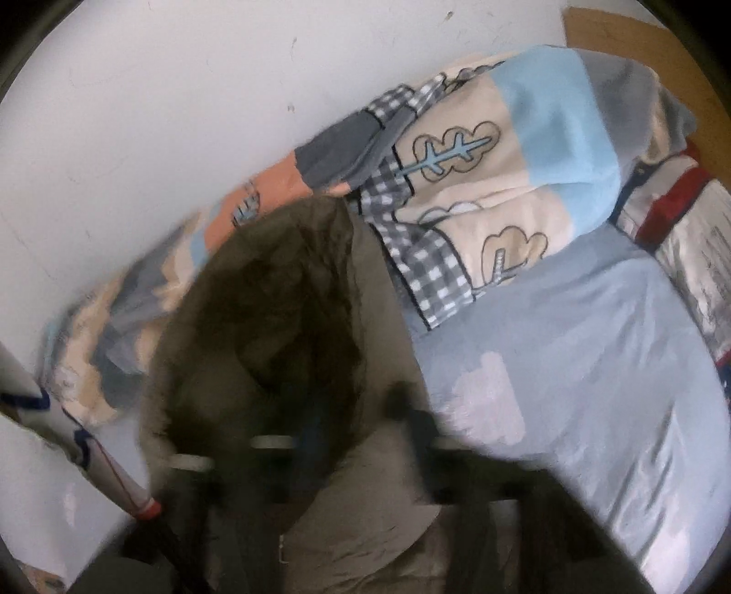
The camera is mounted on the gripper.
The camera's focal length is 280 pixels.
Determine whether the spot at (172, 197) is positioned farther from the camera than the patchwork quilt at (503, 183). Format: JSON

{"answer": true}

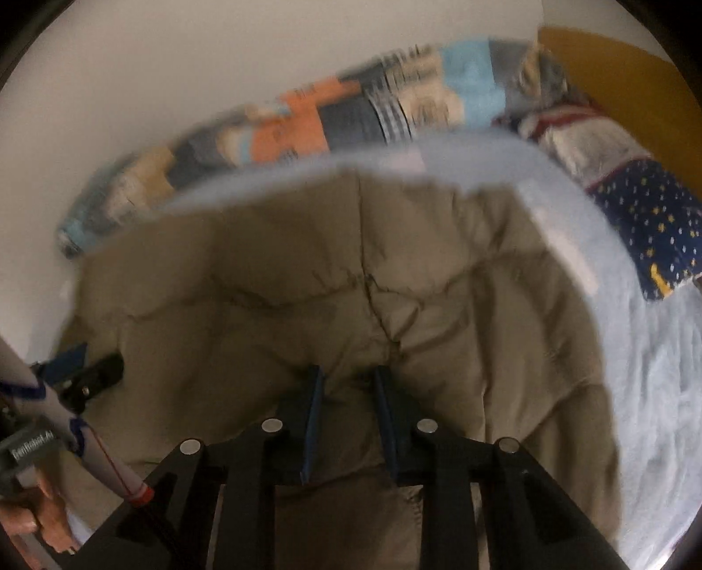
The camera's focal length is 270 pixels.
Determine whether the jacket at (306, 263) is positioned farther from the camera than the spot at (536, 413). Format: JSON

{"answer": true}

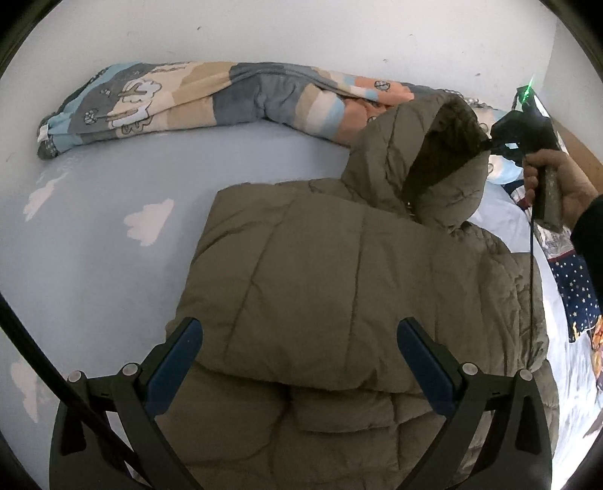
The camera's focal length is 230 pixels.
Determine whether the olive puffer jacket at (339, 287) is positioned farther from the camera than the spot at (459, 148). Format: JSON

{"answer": false}

